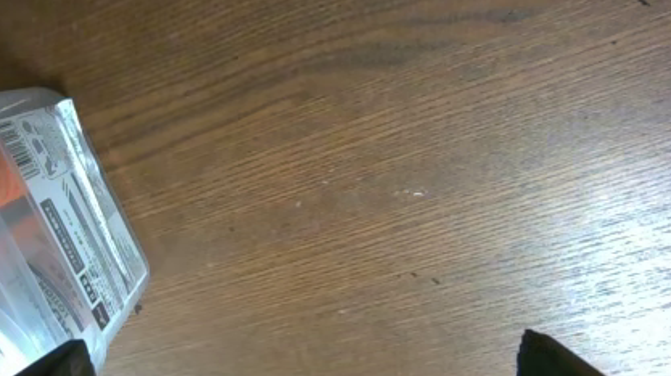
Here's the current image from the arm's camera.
Input: is the container located at (50, 196) further away than 40 centimeters from cam
Answer yes or no.
Output: No.
Input: What's the z-distance of the spot at (282, 230) from the camera? Reply in plain English.
Output: The camera sees the spot at (282, 230) at a depth of 26 centimeters.
Input: How far is the spot at (298, 257) from where the picture was taken? Reply in plain English.
Output: The camera sees the spot at (298, 257) at a depth of 26 centimeters.
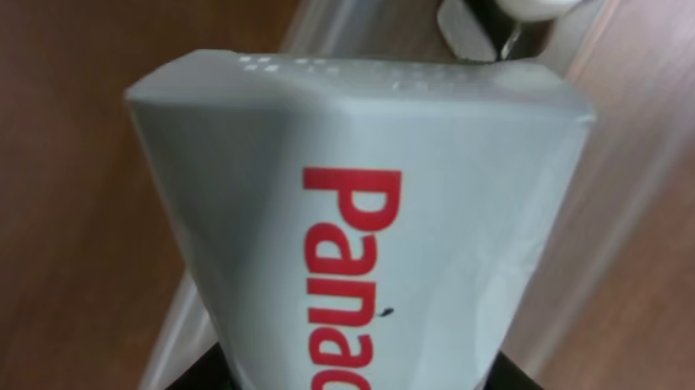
Input: is the spot at (148, 366) further away than 10 centimeters from cam
Answer yes or no.
Output: Yes.
Input: What's the z-distance of the spot at (81, 129) from the camera? Reply in plain English.
Output: The camera sees the spot at (81, 129) at a depth of 26 centimeters.
Input: How far is the spot at (195, 302) from where the picture was taken? Reply in plain English.
Output: The camera sees the spot at (195, 302) at a depth of 27 centimeters.
